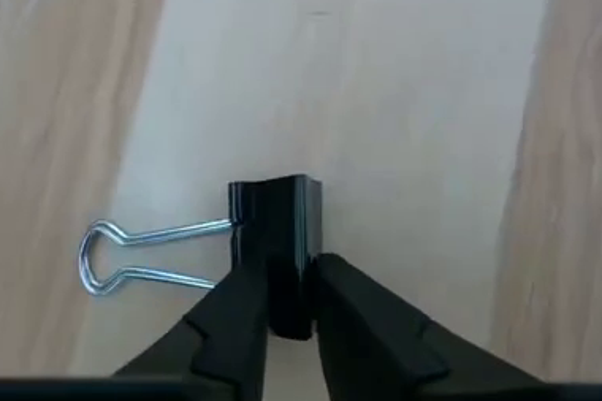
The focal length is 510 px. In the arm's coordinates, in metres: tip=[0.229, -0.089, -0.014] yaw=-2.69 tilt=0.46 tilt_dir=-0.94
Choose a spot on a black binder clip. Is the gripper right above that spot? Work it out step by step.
Black binder clip: at (273, 244)
Going straight down, the gripper lands at: (294, 281)
Offset right in the image ≈ -0.005 m
Offset up in the image ≈ 0.008 m
Image right, in the arm's axes = (cos(yaw), sin(yaw)) = (cos(-2.69), sin(-2.69)) = (-0.900, -0.436)
Image up, in the arm's axes = (-sin(yaw), cos(yaw)) = (0.436, -0.900)
Move = offset right · image right + offset up · image up = -0.005 · (-0.900, -0.436) + 0.008 · (0.436, -0.900) = (0.008, -0.005) m
Target = tip + move = (0.229, -0.089) + (0.008, -0.005) = (0.237, -0.094) m
Distance to move = √(0.008² + (-0.005)²) = 0.009 m
Lined up (within 0.02 m)? 0.009 < 0.02, so yes
